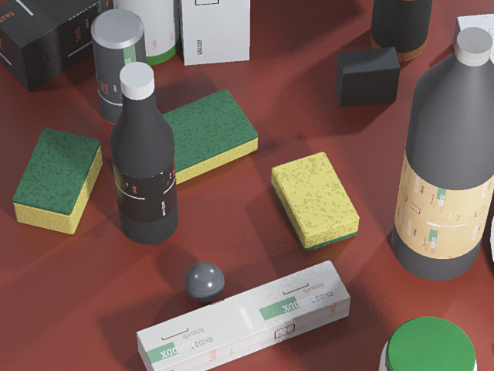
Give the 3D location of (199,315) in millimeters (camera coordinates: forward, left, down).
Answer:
(1418, 45, 123)

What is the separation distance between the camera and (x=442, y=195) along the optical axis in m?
1.367

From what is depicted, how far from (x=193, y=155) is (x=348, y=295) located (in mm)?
230

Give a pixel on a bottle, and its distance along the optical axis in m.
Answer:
[143, 161], 1.393 m

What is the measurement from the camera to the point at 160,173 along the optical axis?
4.647 ft

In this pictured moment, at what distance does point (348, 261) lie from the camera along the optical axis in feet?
4.911

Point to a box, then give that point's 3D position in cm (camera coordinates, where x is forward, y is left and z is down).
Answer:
(246,321), at (141.4, 0.0, 12.9)

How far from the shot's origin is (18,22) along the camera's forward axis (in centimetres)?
157.9

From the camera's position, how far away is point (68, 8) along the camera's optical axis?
5.220 feet

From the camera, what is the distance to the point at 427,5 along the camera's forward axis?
62.52 inches

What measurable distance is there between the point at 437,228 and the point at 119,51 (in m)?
0.361

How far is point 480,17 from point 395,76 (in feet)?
0.414

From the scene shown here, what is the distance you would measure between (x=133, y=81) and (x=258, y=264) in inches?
10.31

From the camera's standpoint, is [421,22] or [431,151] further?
[421,22]

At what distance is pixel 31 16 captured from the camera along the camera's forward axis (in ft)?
5.199

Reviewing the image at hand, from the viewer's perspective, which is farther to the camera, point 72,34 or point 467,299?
point 72,34

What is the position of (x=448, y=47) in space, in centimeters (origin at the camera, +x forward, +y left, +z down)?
(166.0, -22.3, -15.3)

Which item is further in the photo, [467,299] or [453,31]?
[453,31]

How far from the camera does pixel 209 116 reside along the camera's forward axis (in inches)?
61.73
